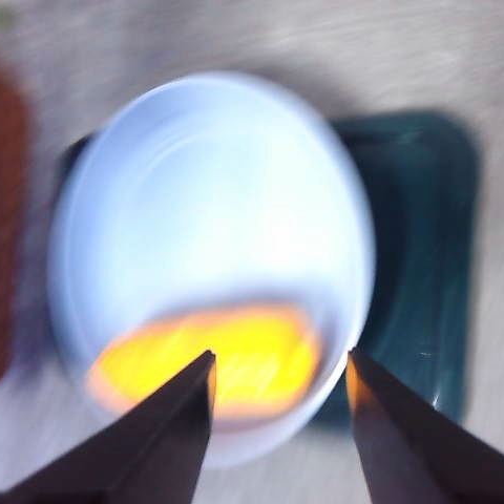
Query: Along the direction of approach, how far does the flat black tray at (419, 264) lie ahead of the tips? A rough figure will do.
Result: 4 inches
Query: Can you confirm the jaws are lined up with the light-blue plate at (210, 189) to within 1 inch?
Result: no
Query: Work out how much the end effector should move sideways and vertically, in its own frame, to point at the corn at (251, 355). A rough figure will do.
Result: left by 1 inch; down by 2 inches
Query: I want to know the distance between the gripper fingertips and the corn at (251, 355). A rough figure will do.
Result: 3 inches
